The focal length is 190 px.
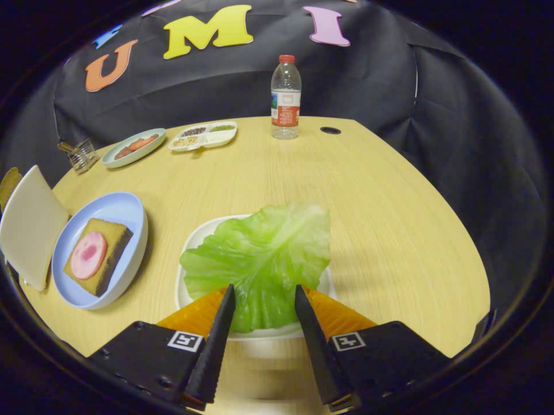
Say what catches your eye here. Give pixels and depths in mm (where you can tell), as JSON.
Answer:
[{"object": "cream toaster", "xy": [30, 225]}, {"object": "pale blue plate", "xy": [125, 210], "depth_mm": 217}, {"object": "clear bottle", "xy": [285, 98]}, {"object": "table", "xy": [388, 231], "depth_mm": 208}, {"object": "leaf", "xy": [261, 260]}, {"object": "white tray", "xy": [197, 236], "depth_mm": 193}]

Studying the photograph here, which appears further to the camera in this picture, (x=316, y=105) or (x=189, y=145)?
(x=316, y=105)

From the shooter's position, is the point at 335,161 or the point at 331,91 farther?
the point at 331,91

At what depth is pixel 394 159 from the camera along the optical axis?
35.2cm

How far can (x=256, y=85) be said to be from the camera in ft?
1.787

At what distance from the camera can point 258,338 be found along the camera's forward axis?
0.361 feet

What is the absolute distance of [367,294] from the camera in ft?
0.478

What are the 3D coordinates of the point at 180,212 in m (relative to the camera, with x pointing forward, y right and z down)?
(0.233, -0.133, 0.007)

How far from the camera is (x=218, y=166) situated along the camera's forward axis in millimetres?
324

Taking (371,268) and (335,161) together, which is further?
(335,161)

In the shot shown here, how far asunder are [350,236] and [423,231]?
0.407 feet

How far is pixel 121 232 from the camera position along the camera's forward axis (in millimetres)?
167

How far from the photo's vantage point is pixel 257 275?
14.6 centimetres

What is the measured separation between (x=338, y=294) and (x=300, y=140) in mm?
368

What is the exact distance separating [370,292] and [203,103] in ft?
2.572

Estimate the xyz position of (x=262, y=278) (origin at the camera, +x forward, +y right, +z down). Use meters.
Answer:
(0.145, -0.012, 0.068)

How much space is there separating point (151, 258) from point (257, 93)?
0.694 meters

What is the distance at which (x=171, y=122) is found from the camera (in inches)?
23.05
